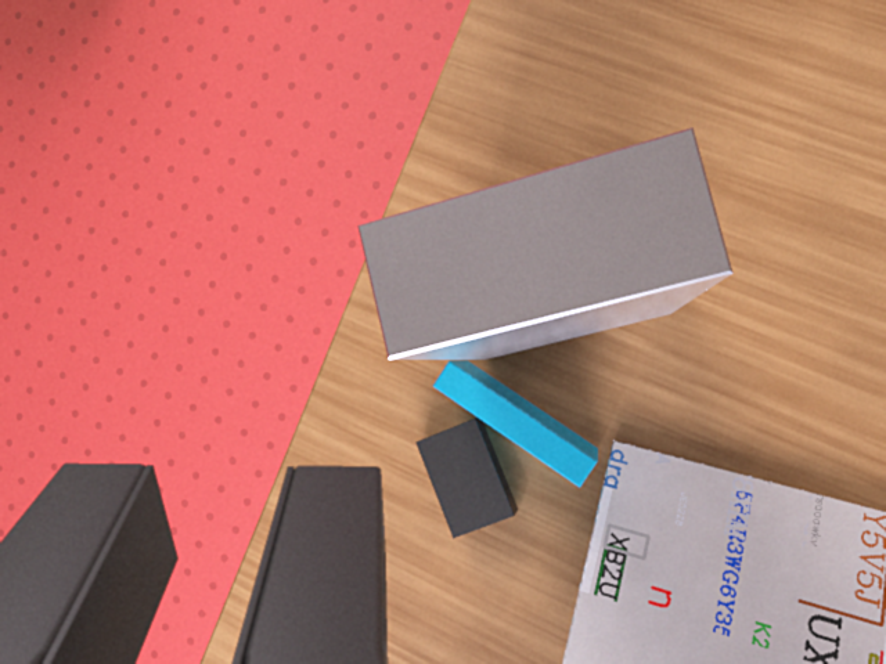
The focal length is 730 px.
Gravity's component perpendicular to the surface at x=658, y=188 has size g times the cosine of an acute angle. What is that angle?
0°

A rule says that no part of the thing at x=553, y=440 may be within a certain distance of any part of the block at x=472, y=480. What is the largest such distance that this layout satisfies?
7mm

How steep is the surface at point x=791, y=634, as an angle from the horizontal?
19°

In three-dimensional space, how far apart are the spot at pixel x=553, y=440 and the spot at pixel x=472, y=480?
62mm

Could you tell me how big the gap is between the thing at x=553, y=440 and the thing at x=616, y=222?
6mm

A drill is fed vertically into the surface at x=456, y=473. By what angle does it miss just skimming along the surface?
90°

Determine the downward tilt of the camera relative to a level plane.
78°

